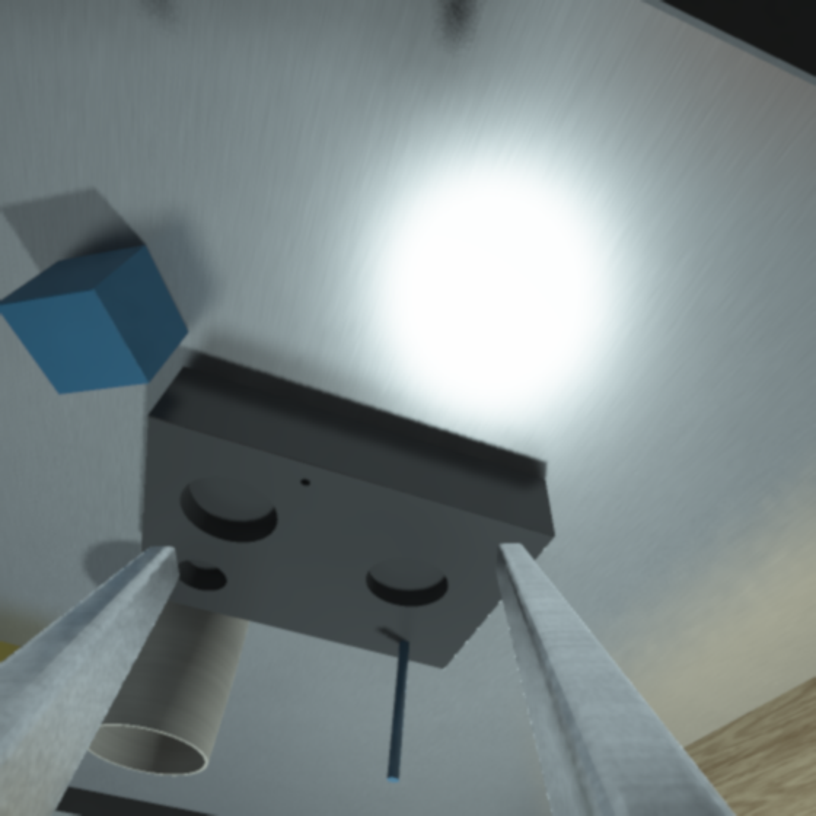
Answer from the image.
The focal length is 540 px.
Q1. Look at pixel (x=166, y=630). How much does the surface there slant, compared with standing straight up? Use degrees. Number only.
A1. 2

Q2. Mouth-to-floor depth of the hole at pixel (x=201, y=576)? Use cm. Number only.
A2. 1.3

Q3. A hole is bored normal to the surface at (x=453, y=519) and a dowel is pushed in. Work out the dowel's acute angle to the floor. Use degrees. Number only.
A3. 90

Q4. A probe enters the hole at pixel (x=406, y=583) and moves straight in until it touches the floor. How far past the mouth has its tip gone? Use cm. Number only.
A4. 0.9

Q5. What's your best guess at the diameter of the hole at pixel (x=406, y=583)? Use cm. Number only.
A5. 4.3

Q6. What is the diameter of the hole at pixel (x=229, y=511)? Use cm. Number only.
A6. 4.6

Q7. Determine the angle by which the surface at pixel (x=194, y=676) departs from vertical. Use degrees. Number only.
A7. 1

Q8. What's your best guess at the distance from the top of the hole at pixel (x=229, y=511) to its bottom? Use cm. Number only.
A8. 1.1

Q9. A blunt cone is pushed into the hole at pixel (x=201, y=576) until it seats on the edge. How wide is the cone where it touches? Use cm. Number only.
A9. 2.8

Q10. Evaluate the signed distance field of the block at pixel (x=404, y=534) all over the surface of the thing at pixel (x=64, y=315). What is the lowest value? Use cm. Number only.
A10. 1.7

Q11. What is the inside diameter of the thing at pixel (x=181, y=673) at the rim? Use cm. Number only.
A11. 6.5

